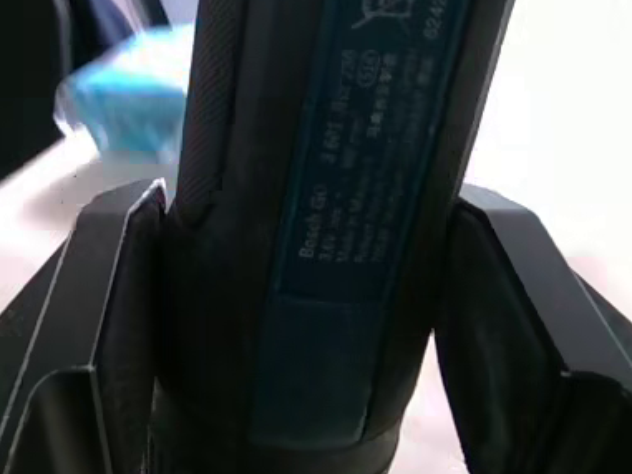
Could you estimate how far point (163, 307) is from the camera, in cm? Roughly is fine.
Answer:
8 centimeters
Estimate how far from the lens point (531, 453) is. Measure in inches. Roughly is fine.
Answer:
3 inches
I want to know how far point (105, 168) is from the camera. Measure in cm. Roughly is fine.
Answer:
64 centimeters
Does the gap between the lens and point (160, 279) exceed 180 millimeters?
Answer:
no
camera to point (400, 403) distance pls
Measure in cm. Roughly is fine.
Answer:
9 centimeters
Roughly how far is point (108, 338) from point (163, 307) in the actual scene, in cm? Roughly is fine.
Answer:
2 centimeters
